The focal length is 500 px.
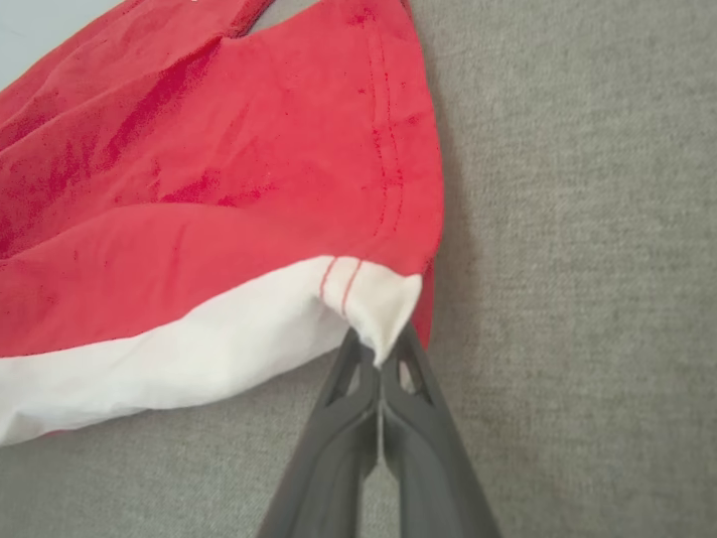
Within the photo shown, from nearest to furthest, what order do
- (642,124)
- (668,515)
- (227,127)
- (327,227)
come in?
(668,515), (642,124), (327,227), (227,127)

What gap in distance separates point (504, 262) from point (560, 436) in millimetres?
45

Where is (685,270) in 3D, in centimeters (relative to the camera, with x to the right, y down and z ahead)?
(7.0, 0.0, 10.1)

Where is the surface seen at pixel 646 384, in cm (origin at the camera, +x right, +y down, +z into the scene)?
(5.9, 2.4, 9.5)

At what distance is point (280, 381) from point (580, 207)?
95mm

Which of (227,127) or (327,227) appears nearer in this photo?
(327,227)

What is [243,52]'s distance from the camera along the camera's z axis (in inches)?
9.31

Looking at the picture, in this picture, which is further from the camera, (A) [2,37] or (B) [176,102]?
(A) [2,37]

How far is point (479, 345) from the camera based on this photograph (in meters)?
0.118

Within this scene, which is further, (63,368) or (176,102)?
(176,102)

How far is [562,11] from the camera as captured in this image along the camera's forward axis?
0.506ft

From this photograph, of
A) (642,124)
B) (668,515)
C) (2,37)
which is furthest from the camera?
(2,37)

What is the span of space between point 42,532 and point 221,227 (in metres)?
0.130

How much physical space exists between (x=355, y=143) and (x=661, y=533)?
0.140 metres

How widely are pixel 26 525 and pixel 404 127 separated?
0.200m

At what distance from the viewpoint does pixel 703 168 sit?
109mm

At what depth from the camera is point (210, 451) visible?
5.87 inches

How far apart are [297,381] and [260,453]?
2.3 cm

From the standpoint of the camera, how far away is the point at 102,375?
0.180m

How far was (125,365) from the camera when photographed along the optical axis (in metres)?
0.176

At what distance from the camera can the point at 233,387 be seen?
149 millimetres

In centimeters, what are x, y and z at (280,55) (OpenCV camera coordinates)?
(-3.2, -8.9, 22.0)

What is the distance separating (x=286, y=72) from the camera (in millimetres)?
213
